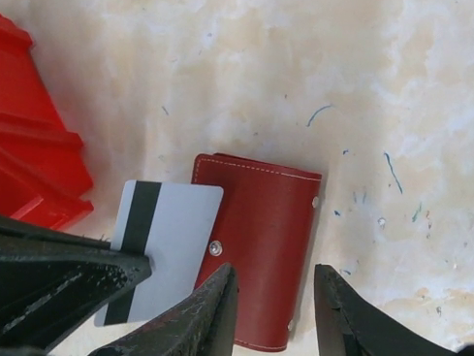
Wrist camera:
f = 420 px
[request] The distance from the gripper fingertips to the card holder at pixel 261,235 is what? Answer in a sentence.
[reply] The distance separating the card holder at pixel 261,235 from the fingertips is 8.8 centimeters.
[request] Which way is the glossy bright red plastic bin at pixel 6,164 from the fingertips, left or right, and how far? Answer in a sentence.
[reply] The arm's lateral step to align the jaws with the glossy bright red plastic bin at pixel 6,164 is 15.2 centimeters to the left.
[request] What is the depth gap between the gripper fingertips and the glossy bright red plastic bin at pixel 6,164, along the approach direction only? Answer in a sentence.
[reply] Along the tool axis, the glossy bright red plastic bin at pixel 6,164 sits beyond the tool tip by 8.9 centimeters.
